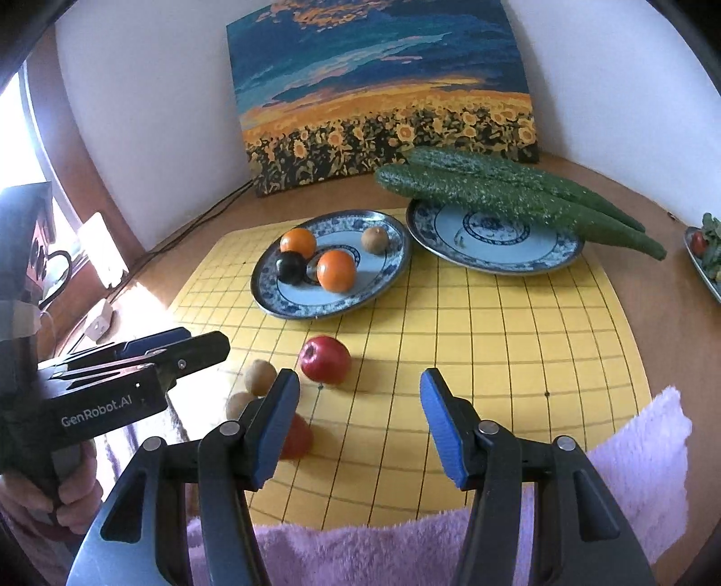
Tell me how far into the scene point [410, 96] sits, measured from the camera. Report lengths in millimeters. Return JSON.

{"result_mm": 330}

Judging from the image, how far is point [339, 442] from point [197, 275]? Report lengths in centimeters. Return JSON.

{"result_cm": 28.4}

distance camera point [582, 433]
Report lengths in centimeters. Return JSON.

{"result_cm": 10.6}

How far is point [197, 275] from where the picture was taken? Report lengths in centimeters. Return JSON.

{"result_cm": 31.2}

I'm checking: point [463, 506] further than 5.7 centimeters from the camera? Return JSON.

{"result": true}

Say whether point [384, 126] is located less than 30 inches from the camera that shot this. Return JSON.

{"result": true}

